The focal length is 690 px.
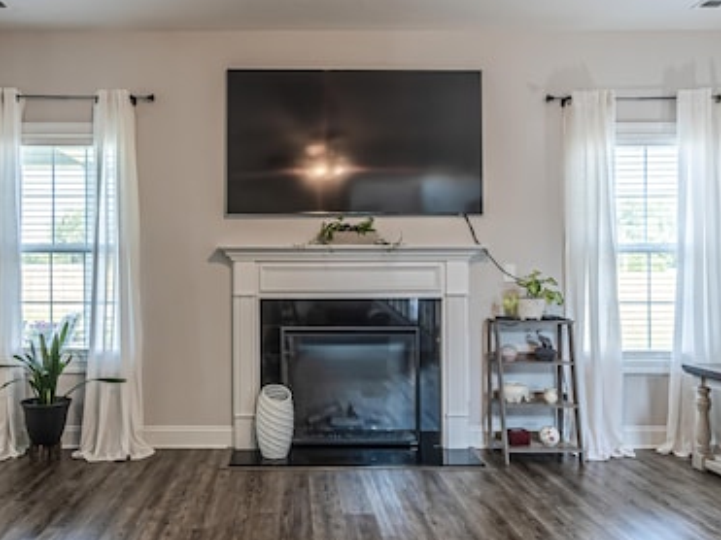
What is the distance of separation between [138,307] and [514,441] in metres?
2.62

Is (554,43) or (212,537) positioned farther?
(554,43)

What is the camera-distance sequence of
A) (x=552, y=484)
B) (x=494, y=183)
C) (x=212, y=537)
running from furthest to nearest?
1. (x=494, y=183)
2. (x=552, y=484)
3. (x=212, y=537)

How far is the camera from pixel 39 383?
4.29 meters

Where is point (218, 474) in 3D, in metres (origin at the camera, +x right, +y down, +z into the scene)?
(-0.86, 1.23, 4.12)

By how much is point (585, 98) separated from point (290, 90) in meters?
2.01

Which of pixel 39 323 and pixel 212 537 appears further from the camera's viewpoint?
pixel 39 323

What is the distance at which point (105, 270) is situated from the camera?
4.47 m

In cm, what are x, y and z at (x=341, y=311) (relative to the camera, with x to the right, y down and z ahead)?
(-15, 29, 481)

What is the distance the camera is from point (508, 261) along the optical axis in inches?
197

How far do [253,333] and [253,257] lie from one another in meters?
0.52

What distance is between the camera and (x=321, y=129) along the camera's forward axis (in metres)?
4.76

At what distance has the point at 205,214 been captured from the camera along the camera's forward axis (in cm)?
472

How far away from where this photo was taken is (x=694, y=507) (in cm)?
392

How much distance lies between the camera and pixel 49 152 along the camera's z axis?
455 centimetres

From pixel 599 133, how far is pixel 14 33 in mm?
4081

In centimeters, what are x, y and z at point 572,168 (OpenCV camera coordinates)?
(141, -70, 495)

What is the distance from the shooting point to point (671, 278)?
16.9 ft

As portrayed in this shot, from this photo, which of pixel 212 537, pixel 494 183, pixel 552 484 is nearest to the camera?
pixel 212 537

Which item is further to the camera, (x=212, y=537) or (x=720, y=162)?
(x=720, y=162)

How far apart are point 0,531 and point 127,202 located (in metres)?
2.19

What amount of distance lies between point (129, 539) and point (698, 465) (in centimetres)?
348

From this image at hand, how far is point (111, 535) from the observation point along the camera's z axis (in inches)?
123
